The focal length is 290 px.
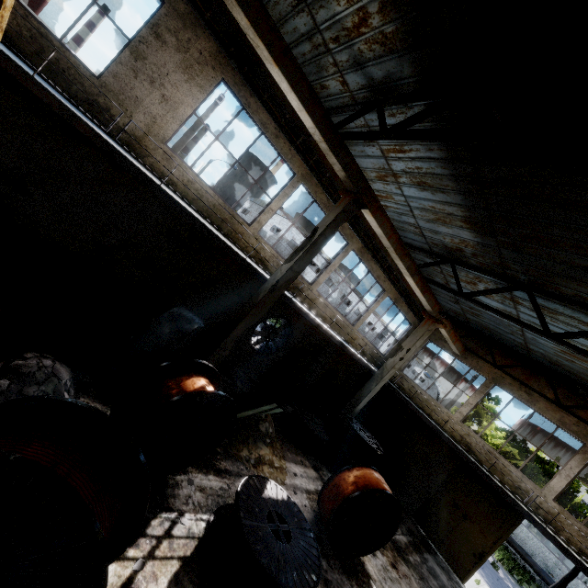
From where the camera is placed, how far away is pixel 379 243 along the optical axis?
14.3m

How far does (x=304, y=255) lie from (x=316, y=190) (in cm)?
399

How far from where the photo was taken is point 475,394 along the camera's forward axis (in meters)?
15.1

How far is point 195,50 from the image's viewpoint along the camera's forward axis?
8.20 m

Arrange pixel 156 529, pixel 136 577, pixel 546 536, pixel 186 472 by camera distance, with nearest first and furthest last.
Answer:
pixel 136 577 < pixel 156 529 < pixel 186 472 < pixel 546 536

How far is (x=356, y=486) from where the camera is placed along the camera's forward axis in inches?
301

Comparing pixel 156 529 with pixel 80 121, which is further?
pixel 80 121

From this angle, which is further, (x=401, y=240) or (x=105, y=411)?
(x=401, y=240)

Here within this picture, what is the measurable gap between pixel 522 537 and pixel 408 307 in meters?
27.2

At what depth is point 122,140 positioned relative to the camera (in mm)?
8305

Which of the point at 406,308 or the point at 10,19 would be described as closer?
the point at 10,19

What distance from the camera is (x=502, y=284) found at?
35.6 ft

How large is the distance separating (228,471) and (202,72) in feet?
35.6

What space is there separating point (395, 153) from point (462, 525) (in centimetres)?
1567

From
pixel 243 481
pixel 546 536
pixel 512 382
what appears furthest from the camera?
pixel 512 382

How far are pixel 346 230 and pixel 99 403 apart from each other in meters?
10.8

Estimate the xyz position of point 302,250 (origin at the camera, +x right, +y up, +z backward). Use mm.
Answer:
(272, 1361, -9172)

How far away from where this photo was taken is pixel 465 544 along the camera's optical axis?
12609mm

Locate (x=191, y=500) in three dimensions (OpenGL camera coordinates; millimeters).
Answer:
(-1982, -3990, -5688)

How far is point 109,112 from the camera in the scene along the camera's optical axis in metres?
7.95

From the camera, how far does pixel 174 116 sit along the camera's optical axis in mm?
8602

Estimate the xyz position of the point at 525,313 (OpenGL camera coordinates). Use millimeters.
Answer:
(8957, -763, -11352)

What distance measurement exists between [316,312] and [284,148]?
7.38 metres
